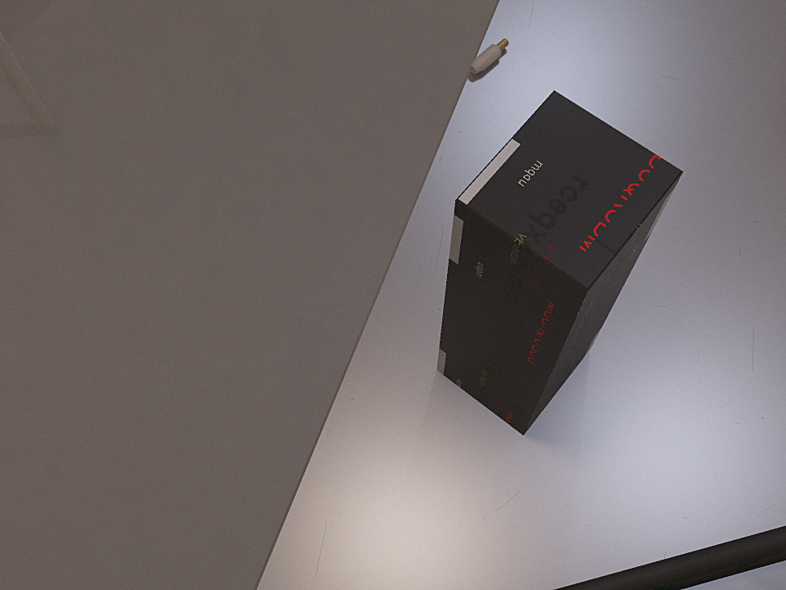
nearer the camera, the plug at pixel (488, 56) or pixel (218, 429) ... plug at pixel (488, 56)
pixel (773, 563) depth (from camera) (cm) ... 50.3
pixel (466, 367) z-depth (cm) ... 51.7
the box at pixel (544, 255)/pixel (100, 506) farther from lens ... pixel (100, 506)
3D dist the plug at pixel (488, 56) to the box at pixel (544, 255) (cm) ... 31.4
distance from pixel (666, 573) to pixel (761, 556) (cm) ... 4.5
